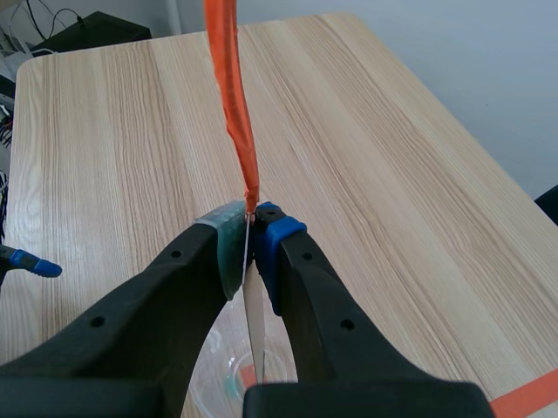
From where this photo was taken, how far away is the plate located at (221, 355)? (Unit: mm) 310 mm
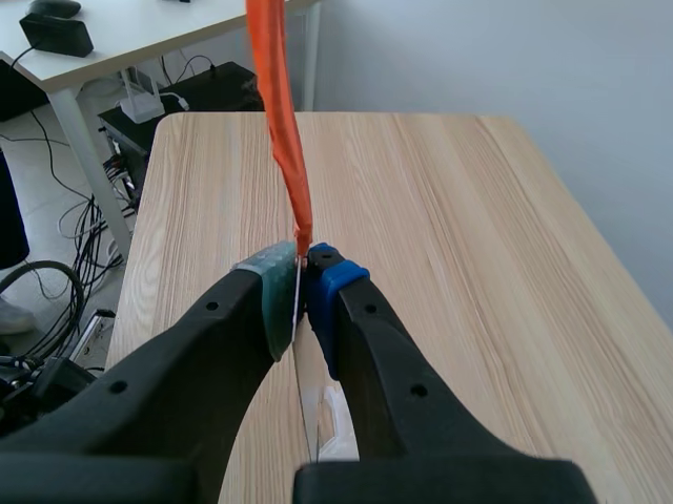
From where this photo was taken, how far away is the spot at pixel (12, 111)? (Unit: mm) 1910 mm
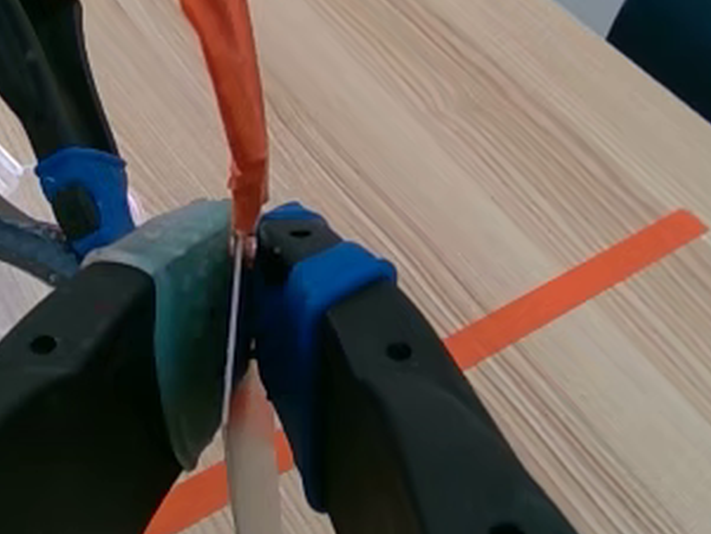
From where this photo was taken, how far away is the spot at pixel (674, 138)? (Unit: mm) 551 mm
